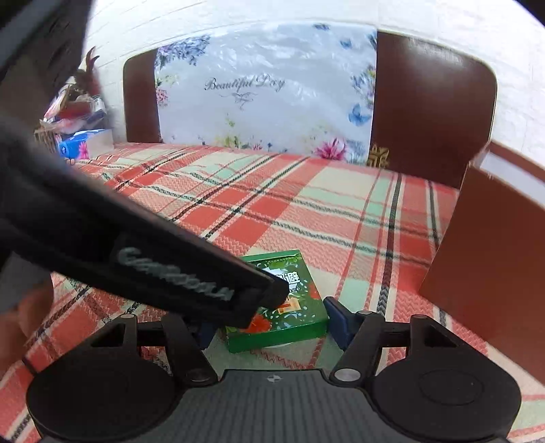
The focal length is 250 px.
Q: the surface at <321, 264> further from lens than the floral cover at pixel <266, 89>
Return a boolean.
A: false
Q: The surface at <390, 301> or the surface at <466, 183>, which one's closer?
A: The nearer one is the surface at <466, 183>.
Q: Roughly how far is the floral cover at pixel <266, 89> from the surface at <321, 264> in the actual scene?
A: approx 349 mm
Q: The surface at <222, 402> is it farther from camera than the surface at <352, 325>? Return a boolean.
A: false
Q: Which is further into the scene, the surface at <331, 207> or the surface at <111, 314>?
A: The surface at <331, 207> is farther.
